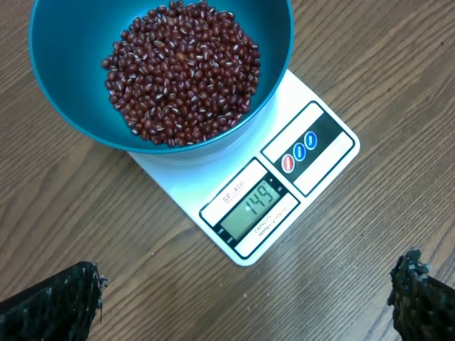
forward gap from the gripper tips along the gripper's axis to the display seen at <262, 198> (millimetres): 153
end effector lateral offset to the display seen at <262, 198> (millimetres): right 11
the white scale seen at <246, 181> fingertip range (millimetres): 165
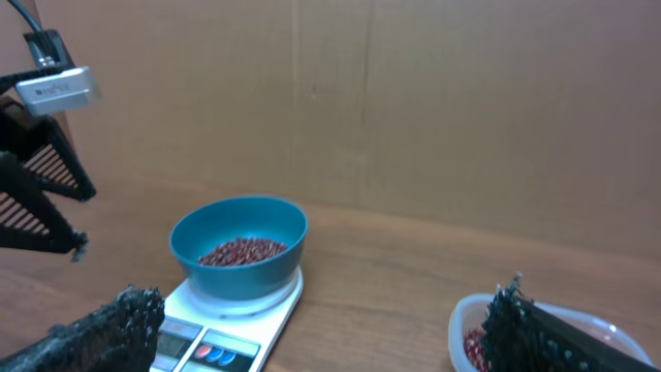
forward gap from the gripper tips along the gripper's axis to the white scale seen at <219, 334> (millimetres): 193
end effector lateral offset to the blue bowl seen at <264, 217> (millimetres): left 95
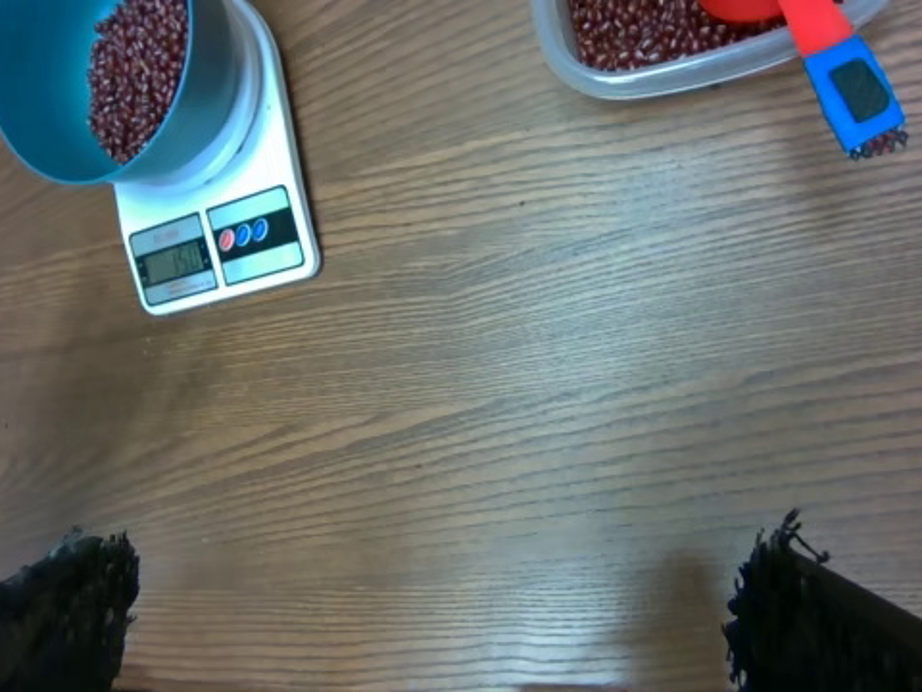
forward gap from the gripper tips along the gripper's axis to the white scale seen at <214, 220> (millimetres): 359
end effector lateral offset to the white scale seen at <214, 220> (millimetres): left 162
